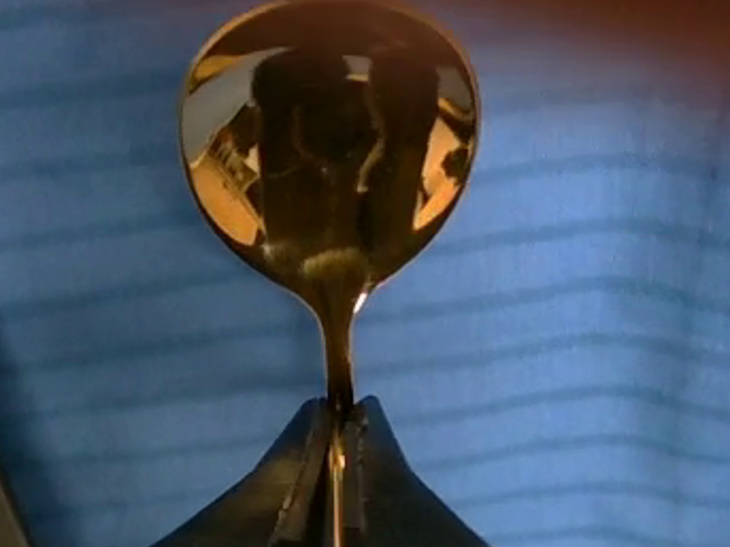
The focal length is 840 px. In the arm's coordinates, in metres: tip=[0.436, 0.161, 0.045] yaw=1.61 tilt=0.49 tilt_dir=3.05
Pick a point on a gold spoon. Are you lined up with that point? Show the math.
Gold spoon: pixel (328, 133)
Going straight down, the gripper lands at: (341, 390)
Offset right in the image ≈ -0.001 m
Offset up in the image ≈ 0.053 m
Image right, in the arm's axes = (cos(yaw), sin(yaw)) = (cos(1.61), sin(1.61)) = (-0.039, 0.999)
Image up, in the arm's axes = (-sin(yaw), cos(yaw)) = (-0.999, -0.039)
Move = offset right * image right + offset up * image up = -0.001 * (-0.039, 0.999) + 0.053 * (-0.999, -0.039) = (-0.053, -0.003) m
Goal = tip + move = (0.436, 0.161) + (-0.053, -0.003) = (0.383, 0.158) m
Distance to move = sqrt((-0.053)^2 + (-0.003)^2) = 0.053 m
Lined up (within 0.02 m)? 0.053 >= 0.02, so no
